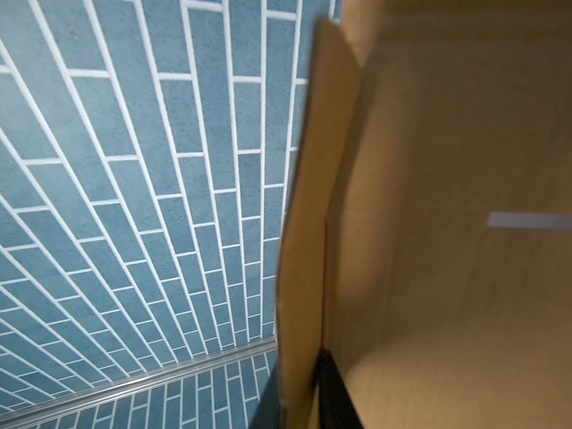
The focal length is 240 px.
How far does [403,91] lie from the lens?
6.7cm

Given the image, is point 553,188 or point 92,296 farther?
point 92,296

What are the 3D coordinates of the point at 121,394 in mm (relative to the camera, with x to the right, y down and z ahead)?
(-448, 460, 669)

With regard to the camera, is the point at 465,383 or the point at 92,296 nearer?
the point at 465,383

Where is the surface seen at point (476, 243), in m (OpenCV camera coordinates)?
(0.063, 0.009, 0.076)

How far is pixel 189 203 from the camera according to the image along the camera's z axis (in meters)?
0.405

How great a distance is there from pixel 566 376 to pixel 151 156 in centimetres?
41.3

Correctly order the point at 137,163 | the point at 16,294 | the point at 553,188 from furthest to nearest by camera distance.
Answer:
1. the point at 16,294
2. the point at 137,163
3. the point at 553,188

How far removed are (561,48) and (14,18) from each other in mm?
383

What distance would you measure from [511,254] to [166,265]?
0.504 meters

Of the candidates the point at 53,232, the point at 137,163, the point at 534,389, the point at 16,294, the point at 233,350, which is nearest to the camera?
the point at 534,389

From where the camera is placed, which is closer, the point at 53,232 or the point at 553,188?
the point at 553,188

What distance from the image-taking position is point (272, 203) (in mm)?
454

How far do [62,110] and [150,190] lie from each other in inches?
4.82

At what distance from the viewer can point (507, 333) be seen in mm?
84

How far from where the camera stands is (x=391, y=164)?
0.072 meters

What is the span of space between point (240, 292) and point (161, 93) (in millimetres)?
431

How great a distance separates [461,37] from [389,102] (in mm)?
22

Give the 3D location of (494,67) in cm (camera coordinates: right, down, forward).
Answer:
(5.4, -3.6, 6.1)

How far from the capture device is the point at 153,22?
0.869ft

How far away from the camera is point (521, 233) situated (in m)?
0.072

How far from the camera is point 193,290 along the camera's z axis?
0.539m

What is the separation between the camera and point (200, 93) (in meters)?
0.314
